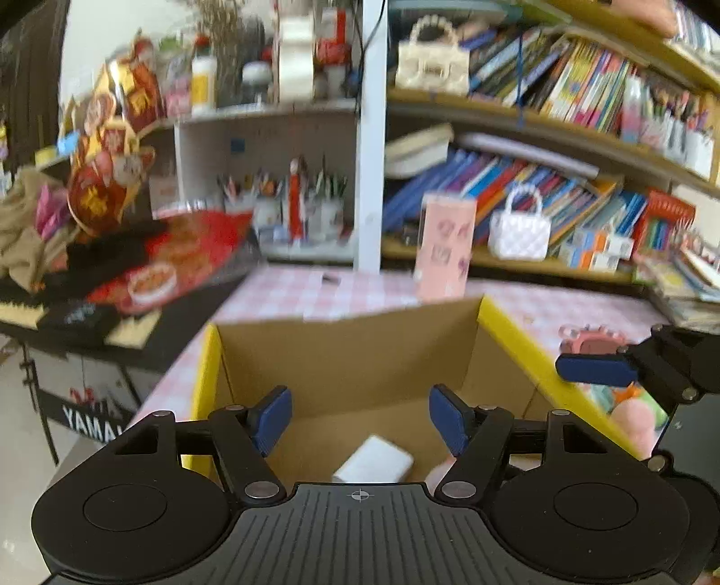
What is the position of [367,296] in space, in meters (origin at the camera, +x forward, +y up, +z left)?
(0.537, 0.021, -0.008)

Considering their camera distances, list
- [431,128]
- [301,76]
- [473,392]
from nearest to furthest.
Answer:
[473,392] < [301,76] < [431,128]

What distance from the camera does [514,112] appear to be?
46.6 centimetres

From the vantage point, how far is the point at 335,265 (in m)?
0.676

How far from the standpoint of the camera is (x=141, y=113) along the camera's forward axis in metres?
0.494

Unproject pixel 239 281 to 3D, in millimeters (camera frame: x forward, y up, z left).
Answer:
(533, 48, 205)

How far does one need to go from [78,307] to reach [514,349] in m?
0.569

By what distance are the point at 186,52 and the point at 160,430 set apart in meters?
0.956

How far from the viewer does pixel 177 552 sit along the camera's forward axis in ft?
0.127

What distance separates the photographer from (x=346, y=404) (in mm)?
316

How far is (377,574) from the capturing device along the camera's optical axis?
0.040m

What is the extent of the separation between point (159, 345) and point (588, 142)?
0.867m

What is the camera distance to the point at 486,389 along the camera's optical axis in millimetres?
296

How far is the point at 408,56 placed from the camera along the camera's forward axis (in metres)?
0.436

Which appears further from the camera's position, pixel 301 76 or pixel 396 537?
pixel 301 76

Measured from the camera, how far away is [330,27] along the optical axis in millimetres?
497

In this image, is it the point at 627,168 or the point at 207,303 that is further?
the point at 627,168

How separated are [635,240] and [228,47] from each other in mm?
1047

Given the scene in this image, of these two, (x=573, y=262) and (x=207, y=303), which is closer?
(x=207, y=303)

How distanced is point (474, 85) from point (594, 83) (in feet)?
0.957

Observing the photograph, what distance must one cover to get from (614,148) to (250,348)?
777mm

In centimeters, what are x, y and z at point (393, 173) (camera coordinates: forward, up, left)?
(57.5, 24.9, -5.7)

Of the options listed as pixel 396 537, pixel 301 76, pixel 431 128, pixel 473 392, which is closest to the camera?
pixel 396 537
